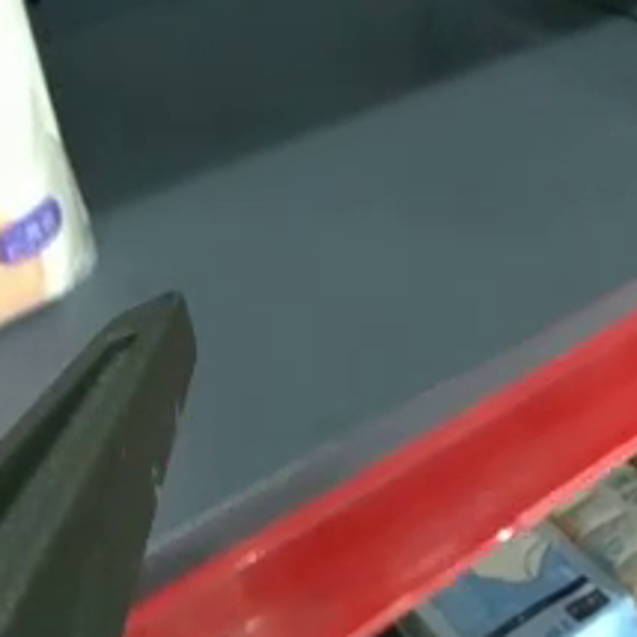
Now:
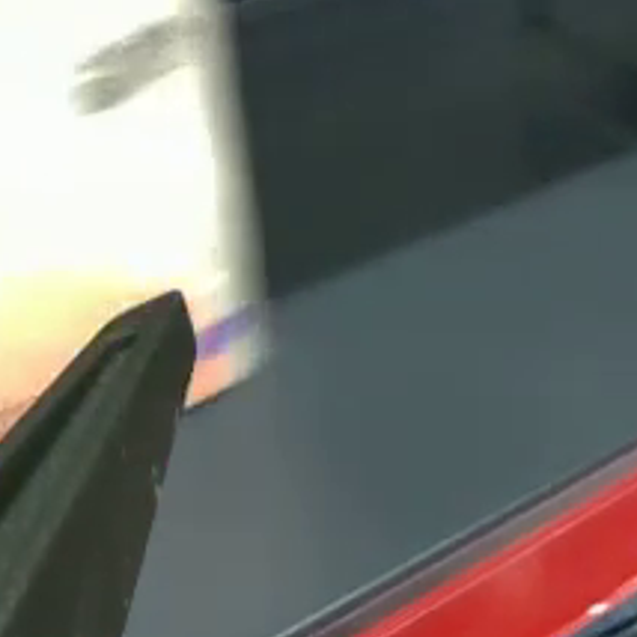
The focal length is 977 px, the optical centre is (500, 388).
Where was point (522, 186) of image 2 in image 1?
[412, 83]
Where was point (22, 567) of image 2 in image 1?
on the gripper
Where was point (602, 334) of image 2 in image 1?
[504, 225]
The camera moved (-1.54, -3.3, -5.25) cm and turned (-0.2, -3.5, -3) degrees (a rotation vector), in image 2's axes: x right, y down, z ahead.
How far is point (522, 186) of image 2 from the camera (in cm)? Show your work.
Match in image 1: (412, 83)
Lens distortion: small
With the camera's turn undone = (412, 83) rotated by (0.2, 3.5, 3) degrees = (488, 78)
Shift in y = 78 − 186 = -108 px
Pixels from centre = 78 − 388 = -310 px
Depth = (focal length × move down − pixels from centre × move ahead) / shift = (977 × (-3.3) − (-310) × (-5.25)) / (-108) = (-3224.1 − 1627.5) / (-108) = -4851.6 / (-108) = 44.9 cm
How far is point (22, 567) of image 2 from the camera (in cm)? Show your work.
Match in image 1: it moves with the camera, so can't triangulate
Depth by eye ≈ 8.5 cm
